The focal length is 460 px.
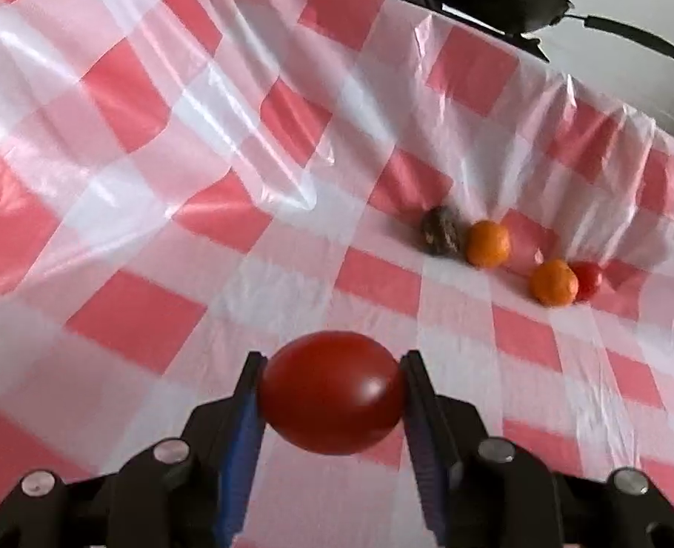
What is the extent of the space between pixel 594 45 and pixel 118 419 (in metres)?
0.98

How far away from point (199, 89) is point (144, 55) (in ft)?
0.16

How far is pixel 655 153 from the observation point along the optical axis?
0.30 meters

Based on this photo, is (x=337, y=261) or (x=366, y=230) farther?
(x=366, y=230)

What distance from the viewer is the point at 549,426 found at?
0.766ft

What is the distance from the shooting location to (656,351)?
34.5cm

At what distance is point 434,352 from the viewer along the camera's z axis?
0.844 ft

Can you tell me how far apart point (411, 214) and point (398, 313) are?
0.12m

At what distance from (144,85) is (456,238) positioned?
0.25m

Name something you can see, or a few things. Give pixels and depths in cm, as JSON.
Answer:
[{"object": "dark fruit", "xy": [440, 231], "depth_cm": 33.5}, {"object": "red-and-white checked tablecloth", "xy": [41, 226], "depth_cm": 19.3}, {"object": "small red tomato", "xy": [588, 279], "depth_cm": 34.8}]

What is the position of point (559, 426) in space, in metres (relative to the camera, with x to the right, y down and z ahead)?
(0.130, 0.091, 0.235)

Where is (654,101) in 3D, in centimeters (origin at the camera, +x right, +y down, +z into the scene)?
(67.7, -35.9, 75.2)

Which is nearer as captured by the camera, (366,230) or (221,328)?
(221,328)

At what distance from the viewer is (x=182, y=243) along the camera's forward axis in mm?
262

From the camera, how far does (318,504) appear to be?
16.2 cm

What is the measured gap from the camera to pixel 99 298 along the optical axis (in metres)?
0.21

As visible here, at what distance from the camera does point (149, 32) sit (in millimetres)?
228

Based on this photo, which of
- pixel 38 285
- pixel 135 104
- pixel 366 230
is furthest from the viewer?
pixel 366 230
